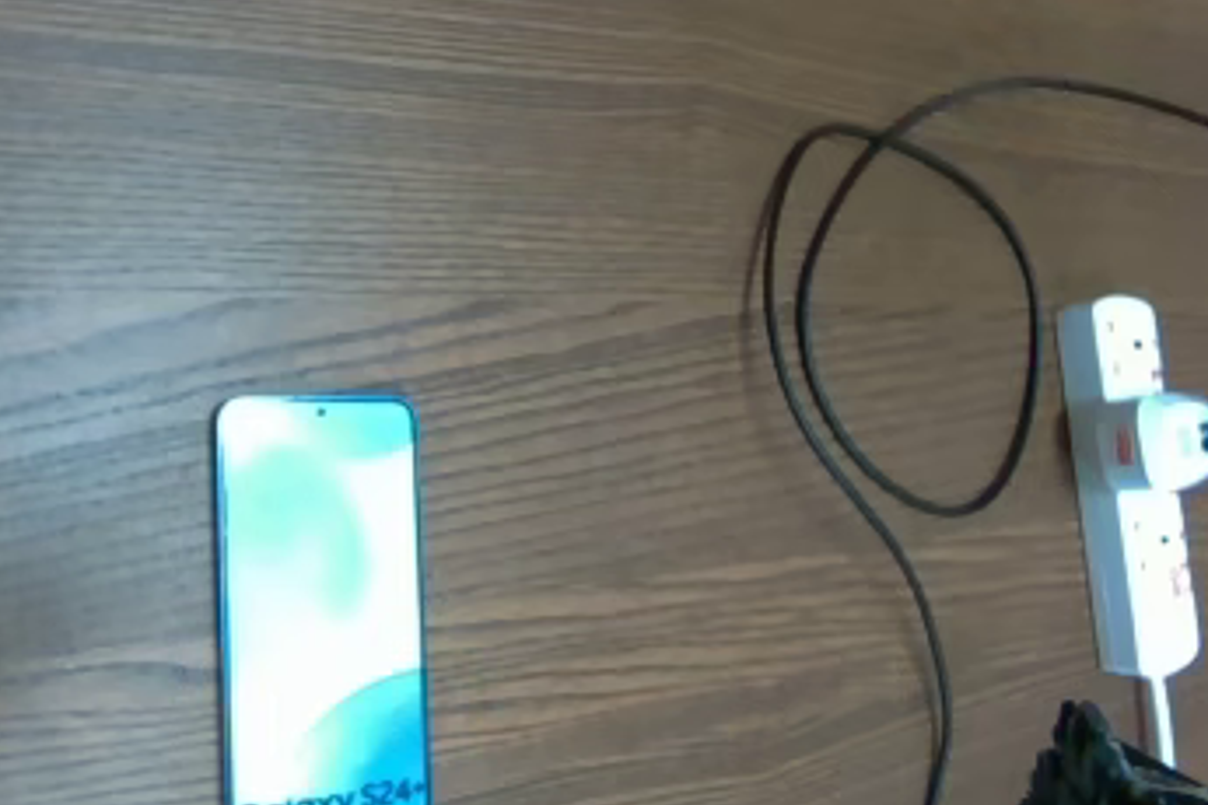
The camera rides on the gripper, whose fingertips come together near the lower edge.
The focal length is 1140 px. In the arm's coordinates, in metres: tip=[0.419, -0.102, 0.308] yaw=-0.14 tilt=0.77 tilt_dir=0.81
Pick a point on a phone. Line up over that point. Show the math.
Phone: at (320, 586)
Where the gripper would land: (23, 604)
Gap right in the picture ≈ 0.097 m
Gap up in the picture ≈ 0.006 m
Picture right, in the arm's axes = (cos(yaw), sin(yaw)) = (cos(-0.14), sin(-0.14)) = (0.990, -0.140)
Picture up, in the arm's axes = (-sin(yaw), cos(yaw)) = (0.140, 0.990)
Move = gap right × picture right + gap up × picture up = 0.097 × (0.990, -0.140) + 0.006 × (0.140, 0.990) = (0.097, -0.008) m
New position = tip + move = (0.419, -0.102) + (0.097, -0.008) = (0.516, -0.110) m
Length of the move = √(0.097² + (-0.008)²) = 0.097 m
Lined up before moving (within 0.02 m)? 0.097 ≥ 0.02, so no
